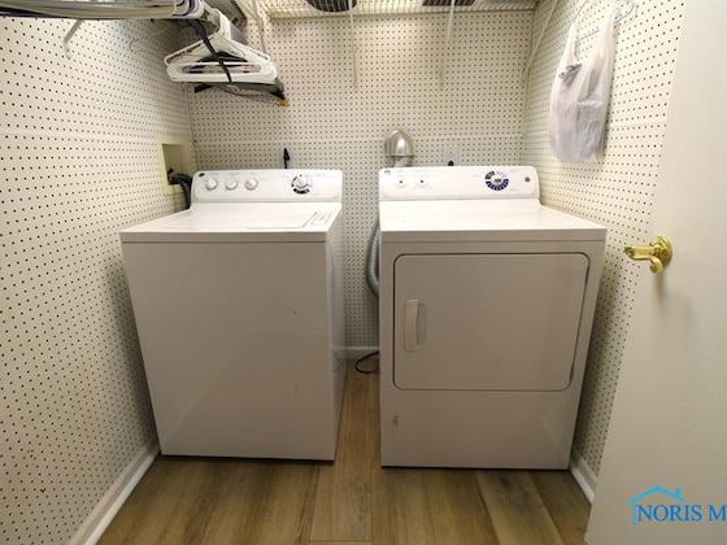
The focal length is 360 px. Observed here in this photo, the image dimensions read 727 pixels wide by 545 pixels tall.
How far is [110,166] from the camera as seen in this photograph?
50.0 inches

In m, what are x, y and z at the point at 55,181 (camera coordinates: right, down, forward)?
(-0.90, -0.27, 1.03)

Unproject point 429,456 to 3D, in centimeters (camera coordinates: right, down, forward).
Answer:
(26, 73, 144)

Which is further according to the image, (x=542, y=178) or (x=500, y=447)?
(x=542, y=178)

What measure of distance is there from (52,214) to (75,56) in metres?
0.54

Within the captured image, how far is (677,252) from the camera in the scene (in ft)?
2.52

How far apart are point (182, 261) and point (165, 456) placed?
91cm

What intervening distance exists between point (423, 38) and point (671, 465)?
1954 millimetres

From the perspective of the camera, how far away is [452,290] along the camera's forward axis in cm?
122

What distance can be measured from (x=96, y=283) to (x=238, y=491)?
0.92m

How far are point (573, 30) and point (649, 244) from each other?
96 cm

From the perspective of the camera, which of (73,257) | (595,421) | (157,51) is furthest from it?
(157,51)

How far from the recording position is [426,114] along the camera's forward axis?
1932 mm

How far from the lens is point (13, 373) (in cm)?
90

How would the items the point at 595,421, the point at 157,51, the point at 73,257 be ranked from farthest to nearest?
1. the point at 157,51
2. the point at 595,421
3. the point at 73,257

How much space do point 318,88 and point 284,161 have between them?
1.38 feet

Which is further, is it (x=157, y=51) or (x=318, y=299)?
(x=157, y=51)

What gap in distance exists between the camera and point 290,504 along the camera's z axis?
4.30 ft

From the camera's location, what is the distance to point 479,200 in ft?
5.73

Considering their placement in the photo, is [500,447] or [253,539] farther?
[500,447]

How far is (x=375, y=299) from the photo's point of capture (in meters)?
2.18

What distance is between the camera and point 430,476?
143cm

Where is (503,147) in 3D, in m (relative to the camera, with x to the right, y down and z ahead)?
(0.75, -0.68, 1.96)
